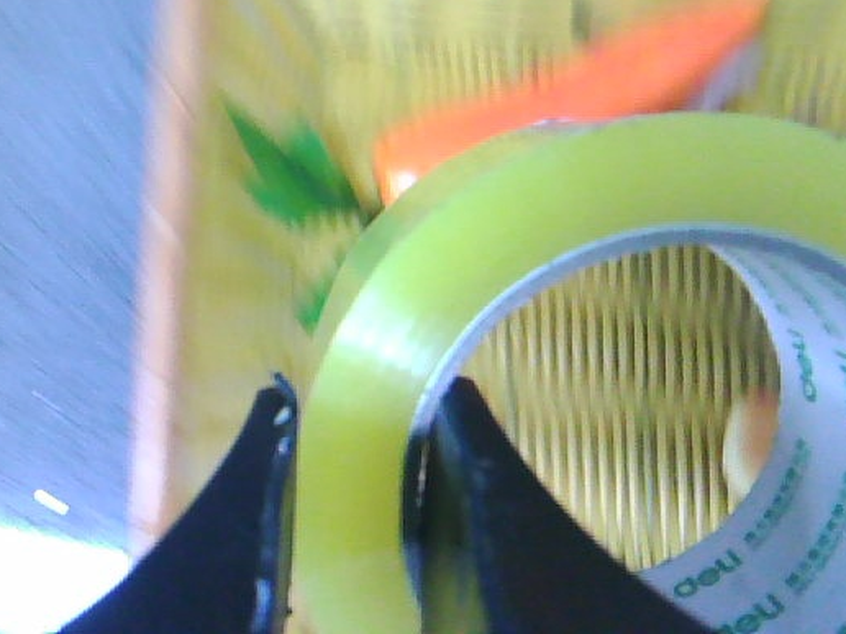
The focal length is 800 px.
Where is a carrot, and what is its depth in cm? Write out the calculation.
Position in the image: (648, 67)
Endpoints: (379, 183), (760, 22)
Size in pixels = √((760 − 379)² + (183 − 22)²) = 414 px
Actual size ≈ 13.6 cm
Distance = focal length × actual size / size in pixels = 800 × 13.6 / 414 = 26.3 cm
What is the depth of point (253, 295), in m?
0.28
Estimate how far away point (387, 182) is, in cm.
27.4
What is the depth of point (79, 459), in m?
0.31
